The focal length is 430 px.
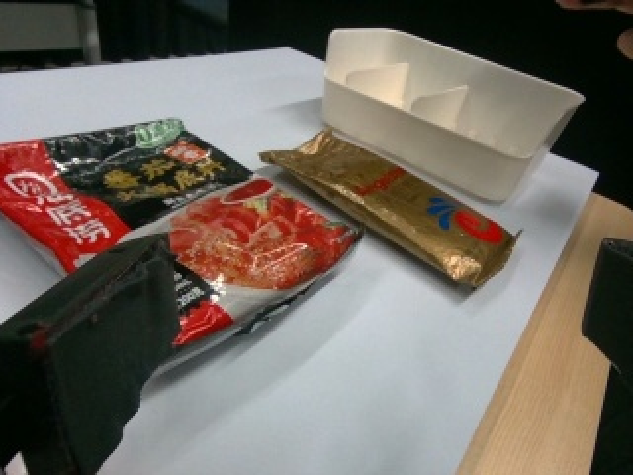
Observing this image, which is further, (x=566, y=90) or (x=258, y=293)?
(x=566, y=90)

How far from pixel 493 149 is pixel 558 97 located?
130 millimetres

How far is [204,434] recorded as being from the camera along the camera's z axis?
17.5 centimetres

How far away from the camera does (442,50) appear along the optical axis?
474 mm

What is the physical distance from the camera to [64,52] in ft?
5.553

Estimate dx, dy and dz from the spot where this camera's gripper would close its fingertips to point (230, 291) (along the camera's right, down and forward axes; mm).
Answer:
(-53, 16, 76)

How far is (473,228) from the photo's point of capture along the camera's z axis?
0.297 m

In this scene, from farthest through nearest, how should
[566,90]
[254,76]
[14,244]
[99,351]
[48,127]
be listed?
[254,76] > [566,90] > [48,127] > [14,244] > [99,351]

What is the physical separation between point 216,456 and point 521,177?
32.3cm

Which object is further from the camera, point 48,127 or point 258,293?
point 48,127

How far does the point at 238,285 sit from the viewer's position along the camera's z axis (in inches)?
7.61

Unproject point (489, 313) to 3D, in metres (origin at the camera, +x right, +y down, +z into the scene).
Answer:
(0.109, 0.048, 0.265)

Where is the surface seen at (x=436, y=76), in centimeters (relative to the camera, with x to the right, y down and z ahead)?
(13.8, -18.5, 48.5)

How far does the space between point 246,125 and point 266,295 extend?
27.2cm

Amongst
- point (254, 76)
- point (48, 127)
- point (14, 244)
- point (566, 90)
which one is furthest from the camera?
point (254, 76)

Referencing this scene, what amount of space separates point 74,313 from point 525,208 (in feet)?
1.331

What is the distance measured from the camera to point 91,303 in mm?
66

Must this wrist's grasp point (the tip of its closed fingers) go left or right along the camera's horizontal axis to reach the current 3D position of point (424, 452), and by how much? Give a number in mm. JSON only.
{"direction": "right", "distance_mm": 31}

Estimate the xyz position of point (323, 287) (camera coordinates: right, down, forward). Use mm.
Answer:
(5, 30, 257)

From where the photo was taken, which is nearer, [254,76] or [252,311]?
[252,311]

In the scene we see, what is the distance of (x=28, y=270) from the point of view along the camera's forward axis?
0.229 metres

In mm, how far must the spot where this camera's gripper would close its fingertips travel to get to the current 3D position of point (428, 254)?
173

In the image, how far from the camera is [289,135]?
0.427 meters

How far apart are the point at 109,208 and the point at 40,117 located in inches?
7.30

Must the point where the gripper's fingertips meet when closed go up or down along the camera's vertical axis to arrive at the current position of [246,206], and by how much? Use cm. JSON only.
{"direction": "up", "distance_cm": 2.5}

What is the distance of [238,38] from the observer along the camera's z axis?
1.525m

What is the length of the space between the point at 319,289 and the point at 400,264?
66 mm
